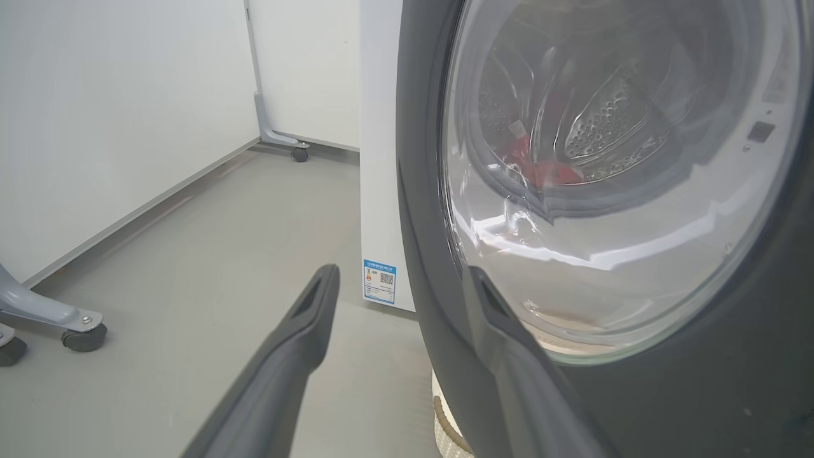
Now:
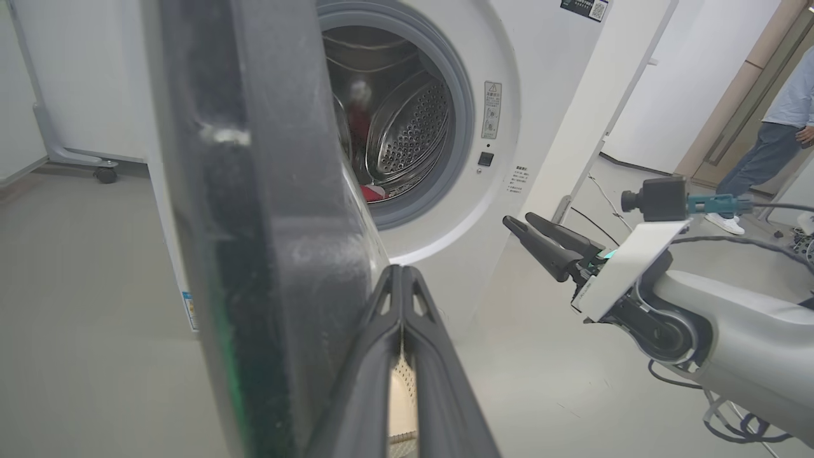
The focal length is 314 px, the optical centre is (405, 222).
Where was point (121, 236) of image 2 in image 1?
[309, 206]
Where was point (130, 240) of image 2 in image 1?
[315, 210]
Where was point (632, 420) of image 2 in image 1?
out of view
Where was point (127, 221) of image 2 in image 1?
[314, 194]
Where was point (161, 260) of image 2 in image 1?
[338, 230]
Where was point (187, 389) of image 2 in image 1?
[355, 353]
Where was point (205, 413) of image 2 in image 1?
[370, 380]
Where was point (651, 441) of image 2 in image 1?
out of view
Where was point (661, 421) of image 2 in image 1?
out of view
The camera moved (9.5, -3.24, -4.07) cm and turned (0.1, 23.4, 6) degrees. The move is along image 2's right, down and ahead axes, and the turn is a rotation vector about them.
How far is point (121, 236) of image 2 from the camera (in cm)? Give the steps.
In image 1: (309, 206)
Lens distortion: too large to triangulate
Depth ≈ 77.3 cm
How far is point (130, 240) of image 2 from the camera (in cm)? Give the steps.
In image 1: (315, 210)
Lens distortion: too large to triangulate
Depth ≈ 77.3 cm
